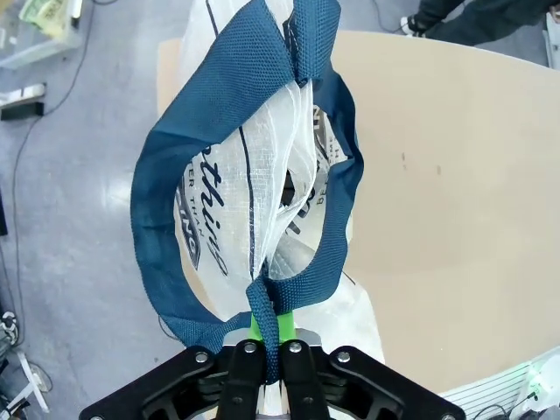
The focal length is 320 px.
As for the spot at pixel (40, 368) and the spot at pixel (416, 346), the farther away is the spot at pixel (40, 368).
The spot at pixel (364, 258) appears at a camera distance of 420 millimeters.
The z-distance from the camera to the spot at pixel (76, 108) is 1165 millimeters.
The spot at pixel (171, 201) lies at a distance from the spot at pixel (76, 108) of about 1402 millimeters.
